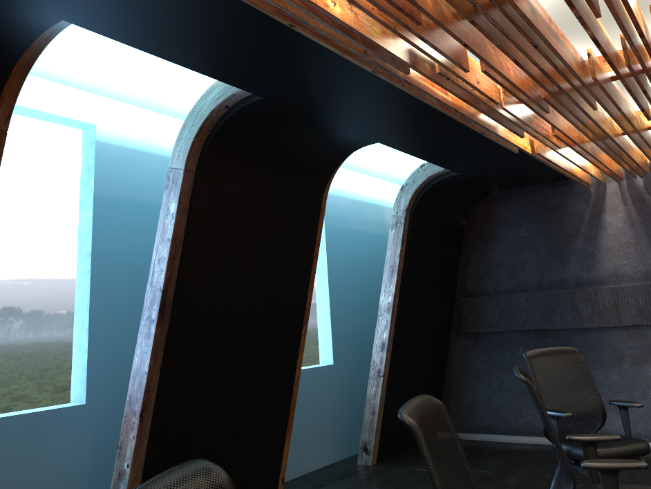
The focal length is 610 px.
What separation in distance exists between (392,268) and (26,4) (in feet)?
16.5

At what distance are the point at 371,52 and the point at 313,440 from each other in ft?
16.5

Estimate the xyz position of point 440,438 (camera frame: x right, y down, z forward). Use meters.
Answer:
(0.46, 0.76, 2.57)

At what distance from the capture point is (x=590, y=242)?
7346mm

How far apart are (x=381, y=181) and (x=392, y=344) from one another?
2866mm

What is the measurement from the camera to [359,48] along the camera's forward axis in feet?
10.3

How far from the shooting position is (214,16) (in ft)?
9.42

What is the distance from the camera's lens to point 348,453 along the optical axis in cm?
753

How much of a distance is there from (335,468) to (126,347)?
3.00 m

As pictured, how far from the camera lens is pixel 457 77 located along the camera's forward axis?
12.1 feet

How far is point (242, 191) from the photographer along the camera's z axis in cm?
473

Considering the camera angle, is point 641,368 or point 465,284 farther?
point 465,284

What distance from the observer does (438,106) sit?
409 cm

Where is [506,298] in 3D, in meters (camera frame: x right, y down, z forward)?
(2.30, 0.67, 7.89)

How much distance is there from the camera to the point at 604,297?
7227 millimetres

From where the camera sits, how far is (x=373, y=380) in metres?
7.07

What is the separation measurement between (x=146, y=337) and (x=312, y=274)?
177cm

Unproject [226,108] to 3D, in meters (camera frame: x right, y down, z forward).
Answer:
(-0.70, -0.96, 4.19)

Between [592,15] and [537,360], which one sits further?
[537,360]

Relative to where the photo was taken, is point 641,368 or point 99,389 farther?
point 641,368

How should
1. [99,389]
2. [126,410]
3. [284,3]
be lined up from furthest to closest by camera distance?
[99,389], [126,410], [284,3]

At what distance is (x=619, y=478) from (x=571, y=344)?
71.5 inches

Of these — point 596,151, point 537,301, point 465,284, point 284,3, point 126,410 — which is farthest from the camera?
point 465,284
